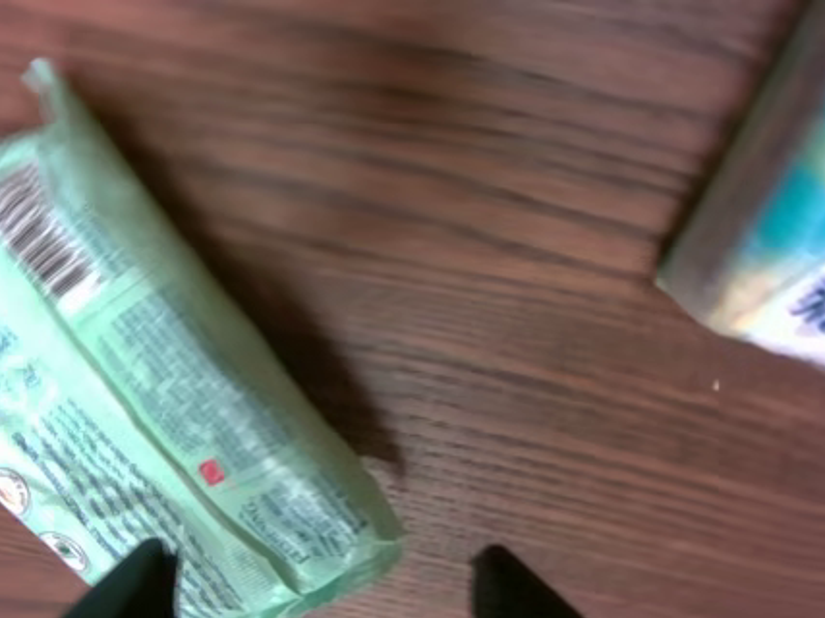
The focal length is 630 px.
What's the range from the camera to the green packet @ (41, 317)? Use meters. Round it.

0.12 m

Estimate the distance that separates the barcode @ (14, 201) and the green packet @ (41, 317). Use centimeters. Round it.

2 cm

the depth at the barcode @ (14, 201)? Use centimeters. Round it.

11 cm

